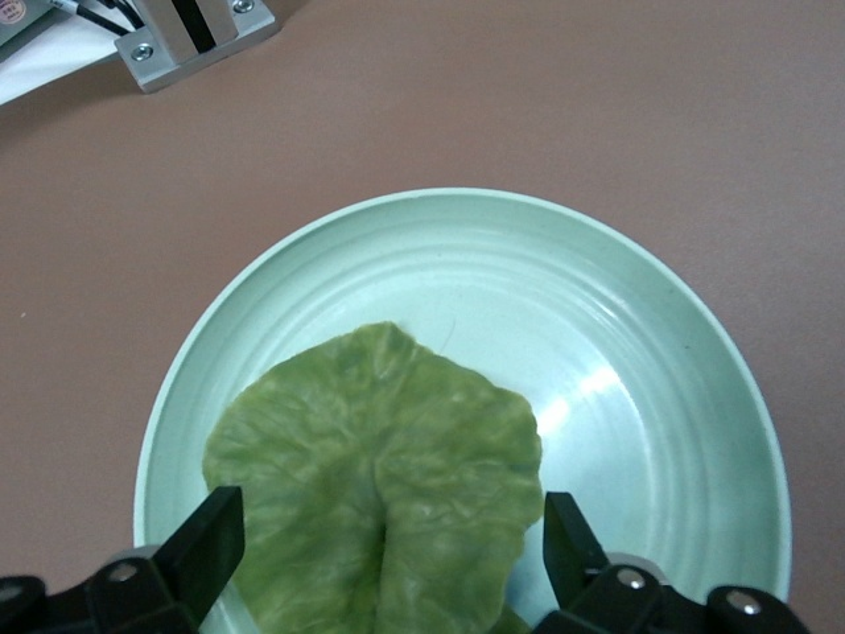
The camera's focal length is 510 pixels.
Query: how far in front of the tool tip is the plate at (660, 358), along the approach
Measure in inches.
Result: 0.8 inches
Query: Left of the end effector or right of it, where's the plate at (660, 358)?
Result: right
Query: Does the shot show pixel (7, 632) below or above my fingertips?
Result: below
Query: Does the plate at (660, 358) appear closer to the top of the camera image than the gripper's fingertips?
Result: yes
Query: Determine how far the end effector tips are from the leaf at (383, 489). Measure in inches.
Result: 0.4 inches
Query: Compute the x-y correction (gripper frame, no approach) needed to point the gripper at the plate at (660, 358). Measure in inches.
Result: right by 3.6 inches, up by 1.9 inches
